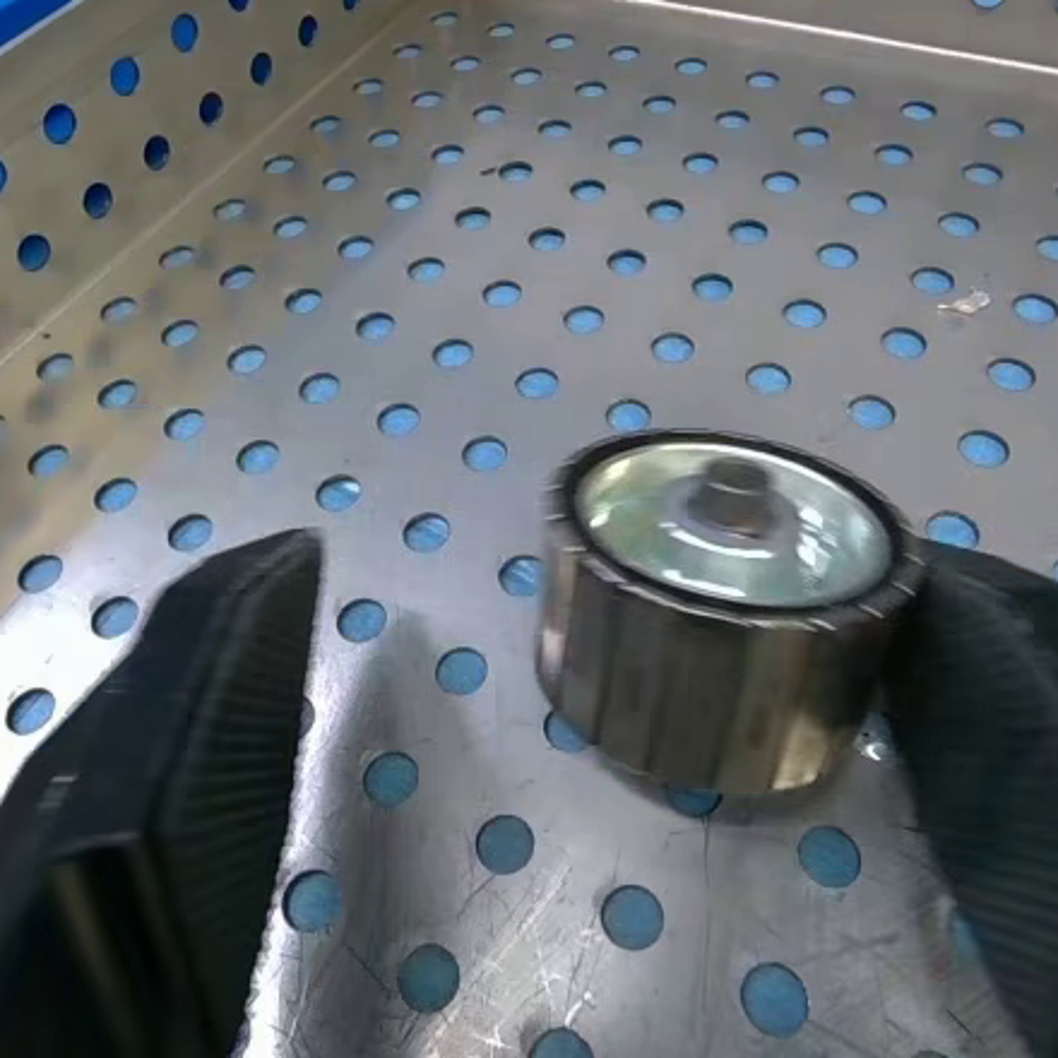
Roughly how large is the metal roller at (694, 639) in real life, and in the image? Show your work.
True span ≈ 3.9 cm
Endpoints: (645, 773), (769, 442)
Apparent span = √((769 − 645)² + (773 − 442)²) = 353 px
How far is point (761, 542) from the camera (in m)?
0.094
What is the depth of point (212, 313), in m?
0.166
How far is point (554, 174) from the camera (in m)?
0.182
